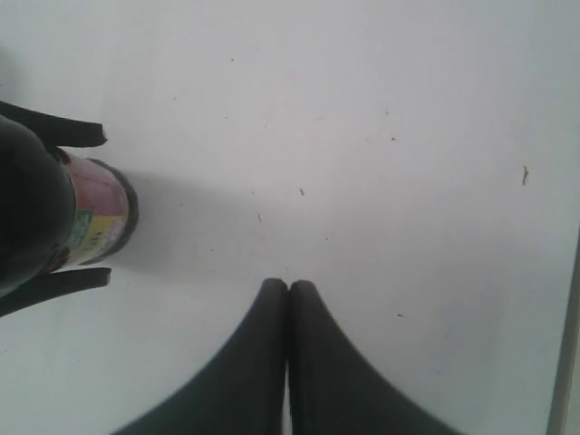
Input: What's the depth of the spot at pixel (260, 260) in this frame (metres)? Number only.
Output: 0.306
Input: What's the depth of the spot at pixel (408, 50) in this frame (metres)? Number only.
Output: 0.323
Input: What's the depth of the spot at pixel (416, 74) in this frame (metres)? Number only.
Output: 0.323
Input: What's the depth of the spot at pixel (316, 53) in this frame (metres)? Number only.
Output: 0.315
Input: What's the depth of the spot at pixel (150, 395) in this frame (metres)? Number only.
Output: 0.294
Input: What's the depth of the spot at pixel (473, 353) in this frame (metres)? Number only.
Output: 0.320
